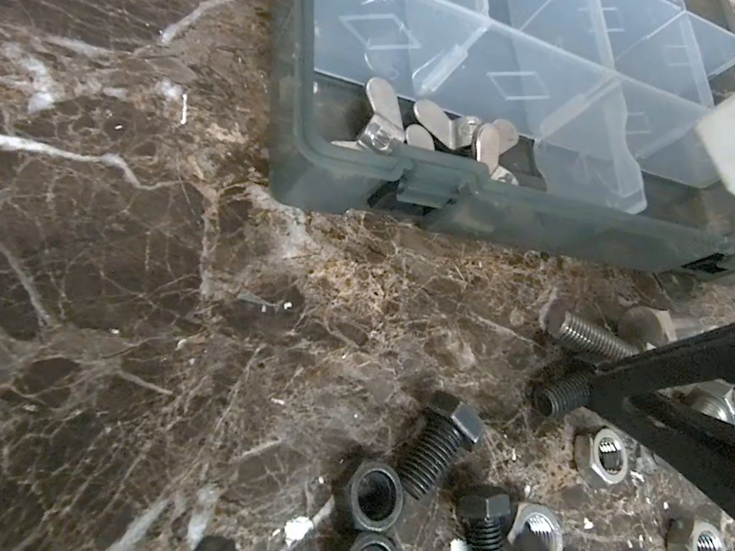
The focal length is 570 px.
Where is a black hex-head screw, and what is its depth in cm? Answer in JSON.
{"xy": [455, 428], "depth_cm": 20.6}
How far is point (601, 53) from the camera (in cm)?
26.5
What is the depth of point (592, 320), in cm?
28.4
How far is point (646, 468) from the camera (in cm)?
26.8
